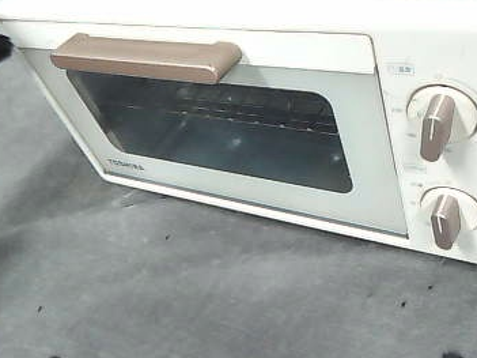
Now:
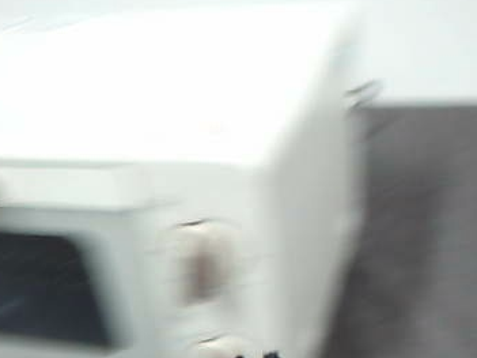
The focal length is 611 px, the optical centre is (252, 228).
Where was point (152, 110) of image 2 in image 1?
out of view
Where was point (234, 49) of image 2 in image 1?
out of view
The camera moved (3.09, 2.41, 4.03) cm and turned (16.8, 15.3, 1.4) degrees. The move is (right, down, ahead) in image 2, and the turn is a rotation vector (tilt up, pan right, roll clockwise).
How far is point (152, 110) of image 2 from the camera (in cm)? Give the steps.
Same point in image 1: out of view, so can't triangulate
Depth by eye ≈ 30.6 cm
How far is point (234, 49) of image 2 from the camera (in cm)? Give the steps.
Same point in image 1: out of view, so can't triangulate
Depth by eye ≈ 36.6 cm
